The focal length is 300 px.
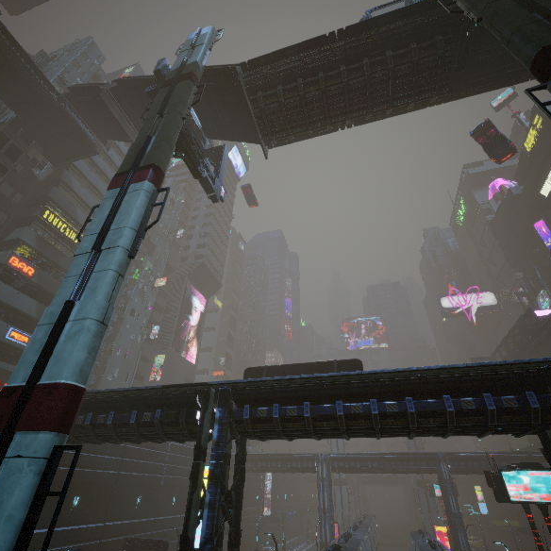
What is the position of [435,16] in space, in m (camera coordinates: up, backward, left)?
(14.04, -16.73, -8.69)

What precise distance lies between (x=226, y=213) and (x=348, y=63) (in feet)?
198

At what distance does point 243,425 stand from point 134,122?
28.5 metres

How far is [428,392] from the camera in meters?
11.5

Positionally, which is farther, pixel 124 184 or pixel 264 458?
pixel 264 458

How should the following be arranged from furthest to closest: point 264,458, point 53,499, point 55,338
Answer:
1. point 264,458
2. point 53,499
3. point 55,338

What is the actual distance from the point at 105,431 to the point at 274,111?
20595 mm

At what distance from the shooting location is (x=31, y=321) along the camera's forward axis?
28627mm

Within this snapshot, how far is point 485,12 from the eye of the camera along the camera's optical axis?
11.9 meters

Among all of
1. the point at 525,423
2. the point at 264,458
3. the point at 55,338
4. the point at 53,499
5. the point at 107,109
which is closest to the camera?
the point at 55,338

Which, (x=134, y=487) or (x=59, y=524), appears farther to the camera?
(x=134, y=487)

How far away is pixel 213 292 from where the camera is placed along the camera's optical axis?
65695mm

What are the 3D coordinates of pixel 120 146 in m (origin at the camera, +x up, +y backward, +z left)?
(18.48, -44.14, 22.37)

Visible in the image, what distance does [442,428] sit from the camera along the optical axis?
37.1 feet

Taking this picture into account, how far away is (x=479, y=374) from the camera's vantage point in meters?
11.2

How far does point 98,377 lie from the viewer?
39017mm

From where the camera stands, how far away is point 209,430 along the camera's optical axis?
47.6 ft

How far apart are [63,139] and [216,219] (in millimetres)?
38350

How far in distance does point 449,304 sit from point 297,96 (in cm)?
7689

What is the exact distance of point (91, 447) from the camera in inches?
847

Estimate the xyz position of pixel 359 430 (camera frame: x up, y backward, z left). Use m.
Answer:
(-6.31, -12.05, -3.42)

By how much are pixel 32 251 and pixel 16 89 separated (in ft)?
48.9

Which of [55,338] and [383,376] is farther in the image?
[383,376]
